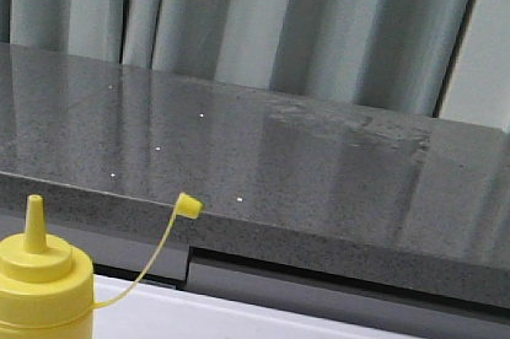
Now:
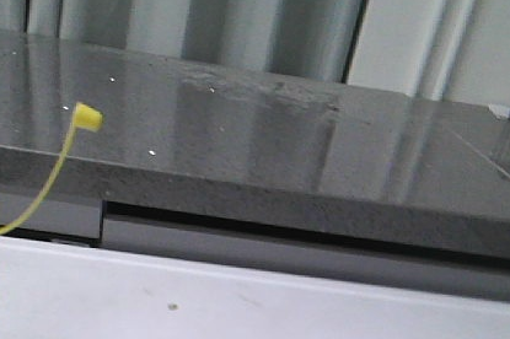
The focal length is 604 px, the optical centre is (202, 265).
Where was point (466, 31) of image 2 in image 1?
out of view
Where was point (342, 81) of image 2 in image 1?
[434, 113]
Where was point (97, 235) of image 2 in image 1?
[183, 277]
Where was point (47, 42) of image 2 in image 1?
[140, 74]
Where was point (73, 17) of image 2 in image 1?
[165, 49]
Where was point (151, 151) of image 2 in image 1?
[239, 198]
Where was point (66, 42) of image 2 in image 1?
[159, 73]
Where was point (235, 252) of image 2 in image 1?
[317, 301]
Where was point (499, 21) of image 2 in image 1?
out of view
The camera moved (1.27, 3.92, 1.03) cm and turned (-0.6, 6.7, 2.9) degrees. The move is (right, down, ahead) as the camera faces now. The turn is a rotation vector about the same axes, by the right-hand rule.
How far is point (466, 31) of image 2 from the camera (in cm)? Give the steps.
In image 1: out of view, so can't triangulate
Depth ~ 105.7 cm
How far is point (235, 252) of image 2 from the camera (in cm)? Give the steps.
In image 1: (317, 301)
Lens distortion: small
With the camera's turn undone = (317, 301) rotated by (0.6, -6.7, -2.9) degrees = (247, 290)
Disparity in y = 290 - 252 = 38 px
Pixels from centre = 290 - 265 = 25 px
Depth = (focal length * move down - pixels from centre * move ahead) / disparity = (604 * 3.92 - 25 * 1.03) / 38 = (2367.68 - 25.75) / 38 = 2341.93 / 38 = 61.6 cm
